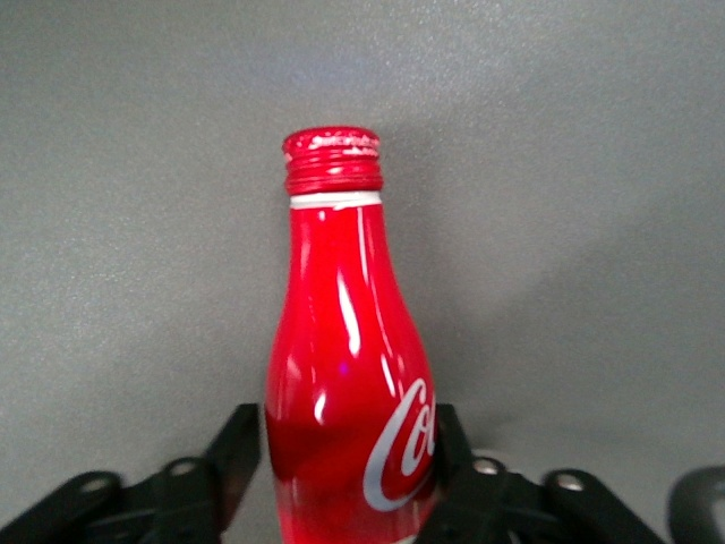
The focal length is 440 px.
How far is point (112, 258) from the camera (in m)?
0.155
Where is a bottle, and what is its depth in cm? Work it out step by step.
Location: (344, 329)
Edges: (273, 346), (416, 328)
Apparent size = √((416 − 273)² + (346 − 328)²) = 144 px
Physical size ≈ 4.2 cm
Distance from the camera = focal length × physical size / apparent size = 440 × 4.2 / 144 = 12.8 cm
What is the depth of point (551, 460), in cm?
16.8
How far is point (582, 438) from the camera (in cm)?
16.7
